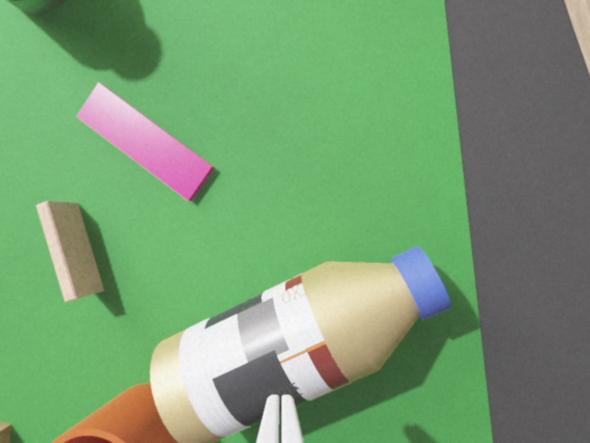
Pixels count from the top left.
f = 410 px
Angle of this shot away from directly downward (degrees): 6
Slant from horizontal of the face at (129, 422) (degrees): 87
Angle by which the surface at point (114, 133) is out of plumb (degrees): 90
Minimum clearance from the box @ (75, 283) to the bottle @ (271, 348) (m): 0.049
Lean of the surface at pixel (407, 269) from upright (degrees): 49
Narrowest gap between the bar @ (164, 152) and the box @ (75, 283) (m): 0.040
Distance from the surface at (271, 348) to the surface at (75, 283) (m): 0.112
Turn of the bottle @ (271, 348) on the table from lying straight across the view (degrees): 27
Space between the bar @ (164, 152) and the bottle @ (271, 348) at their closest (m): 0.062
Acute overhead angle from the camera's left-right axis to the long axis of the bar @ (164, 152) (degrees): 36
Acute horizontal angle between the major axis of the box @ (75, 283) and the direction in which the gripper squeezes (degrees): 72
